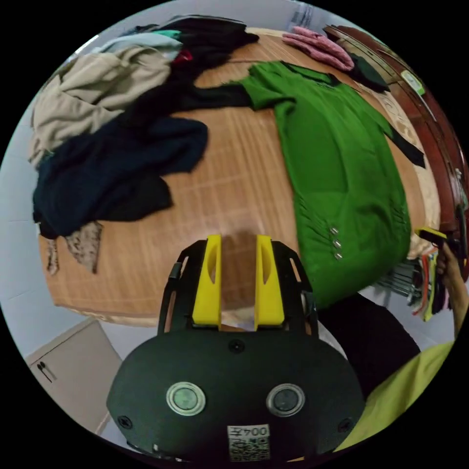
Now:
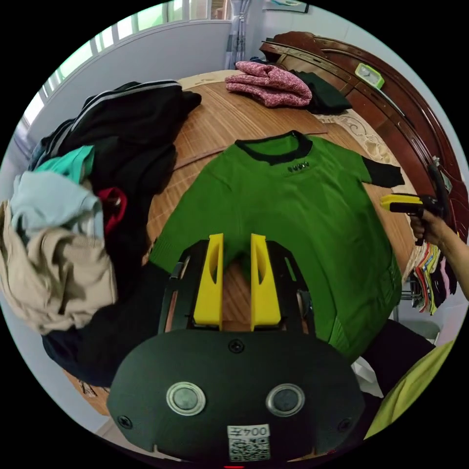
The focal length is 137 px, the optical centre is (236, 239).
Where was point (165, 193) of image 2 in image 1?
[217, 69]
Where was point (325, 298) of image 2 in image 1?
[339, 168]
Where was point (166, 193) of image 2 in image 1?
[217, 69]
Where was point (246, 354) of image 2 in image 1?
on the gripper
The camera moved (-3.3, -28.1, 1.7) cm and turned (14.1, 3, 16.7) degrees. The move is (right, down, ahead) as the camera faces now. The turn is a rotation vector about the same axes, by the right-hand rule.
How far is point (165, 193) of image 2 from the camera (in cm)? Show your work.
In image 1: (217, 69)
Lens distortion: too large to triangulate
Estimated depth ≈ 28.1 cm
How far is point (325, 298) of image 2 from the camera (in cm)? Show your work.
In image 1: (339, 168)
Lens distortion: too large to triangulate
Estimated depth ≈ 25.2 cm
